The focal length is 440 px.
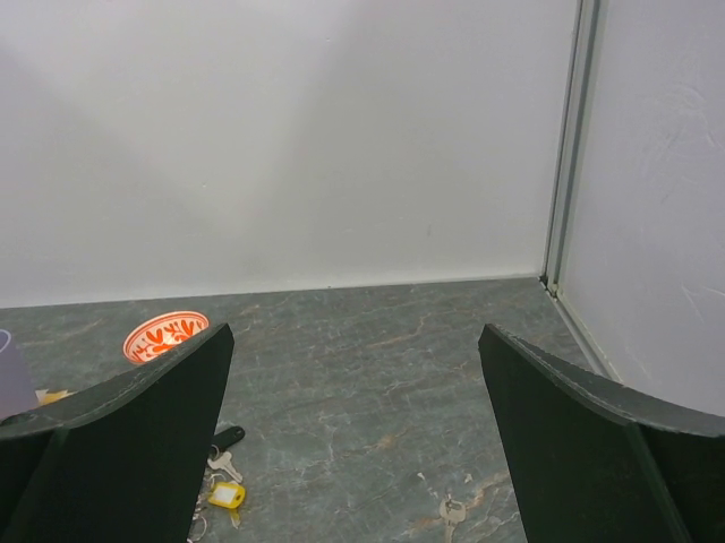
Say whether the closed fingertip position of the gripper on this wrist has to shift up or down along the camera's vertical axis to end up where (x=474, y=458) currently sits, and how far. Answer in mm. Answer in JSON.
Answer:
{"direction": "down", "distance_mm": 175}

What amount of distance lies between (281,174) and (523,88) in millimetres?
393

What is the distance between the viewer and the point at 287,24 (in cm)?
61.5

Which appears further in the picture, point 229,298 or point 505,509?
point 229,298

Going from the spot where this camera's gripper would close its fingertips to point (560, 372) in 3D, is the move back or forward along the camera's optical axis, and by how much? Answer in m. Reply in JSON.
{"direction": "back", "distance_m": 0.050}

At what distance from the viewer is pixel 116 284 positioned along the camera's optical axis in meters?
0.827

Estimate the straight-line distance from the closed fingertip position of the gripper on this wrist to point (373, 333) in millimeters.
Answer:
521

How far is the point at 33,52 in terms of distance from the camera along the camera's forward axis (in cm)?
63.8

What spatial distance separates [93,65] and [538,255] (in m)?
0.771

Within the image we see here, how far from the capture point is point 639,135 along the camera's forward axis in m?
0.517

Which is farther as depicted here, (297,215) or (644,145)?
(297,215)

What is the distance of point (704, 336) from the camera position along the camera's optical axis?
16.93 inches

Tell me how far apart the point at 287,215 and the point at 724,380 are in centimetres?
61.2

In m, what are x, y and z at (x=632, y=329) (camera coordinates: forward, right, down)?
(0.554, 0.343, 0.072)

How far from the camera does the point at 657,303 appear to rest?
50.0 centimetres

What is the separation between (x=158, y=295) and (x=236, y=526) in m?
0.531

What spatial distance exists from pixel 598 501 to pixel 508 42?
67.6 centimetres

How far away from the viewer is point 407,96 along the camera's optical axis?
25.92 inches

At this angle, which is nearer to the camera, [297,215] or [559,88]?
[559,88]

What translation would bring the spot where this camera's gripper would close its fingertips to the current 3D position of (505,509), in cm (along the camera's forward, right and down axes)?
(26.4, 13.9, 20.2)

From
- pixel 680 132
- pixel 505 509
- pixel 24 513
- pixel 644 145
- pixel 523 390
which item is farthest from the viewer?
pixel 644 145

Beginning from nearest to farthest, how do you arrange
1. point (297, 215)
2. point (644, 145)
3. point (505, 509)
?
point (505, 509)
point (644, 145)
point (297, 215)

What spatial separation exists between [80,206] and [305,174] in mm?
394

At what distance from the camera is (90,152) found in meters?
0.707

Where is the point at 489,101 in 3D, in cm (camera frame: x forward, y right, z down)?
(65.9, 19.3, -25.7)

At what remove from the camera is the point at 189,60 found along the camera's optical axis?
0.639m

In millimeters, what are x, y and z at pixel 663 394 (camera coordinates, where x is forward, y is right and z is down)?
(500, 345, 139)
